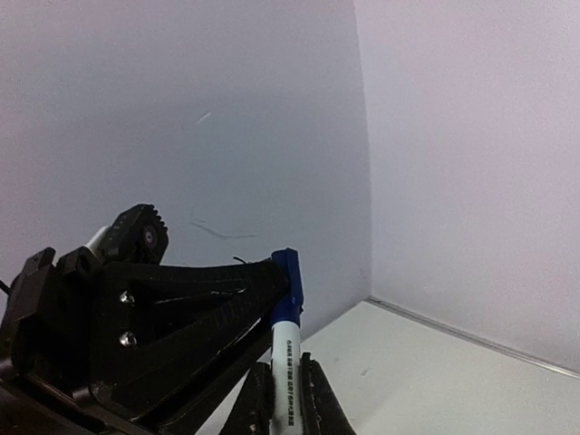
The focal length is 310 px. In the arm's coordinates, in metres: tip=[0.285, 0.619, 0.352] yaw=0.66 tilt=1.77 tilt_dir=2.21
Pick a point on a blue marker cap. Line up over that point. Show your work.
Blue marker cap: pixel (288, 308)
Where the gripper would land: (290, 374)
Gap right in the image ≈ 0.001 m
Gap up in the image ≈ 0.022 m
Image right, in the arm's axes = (cos(yaw), sin(yaw)) = (cos(0.66), sin(0.66)) = (0.790, 0.613)
Image up, in the arm's axes = (-sin(yaw), cos(yaw)) = (-0.613, 0.790)
Move = gap right × image right + gap up × image up = 0.001 × (0.790, 0.613) + 0.022 × (-0.613, 0.790) = (-0.013, 0.018) m
New position = tip + move = (0.285, 0.619) + (-0.013, 0.018) = (0.272, 0.637) m
Distance to move = √((-0.013)² + 0.018²) = 0.022 m
Lined up to begin with (within 0.02 m)? 0.022 ≥ 0.02, so no
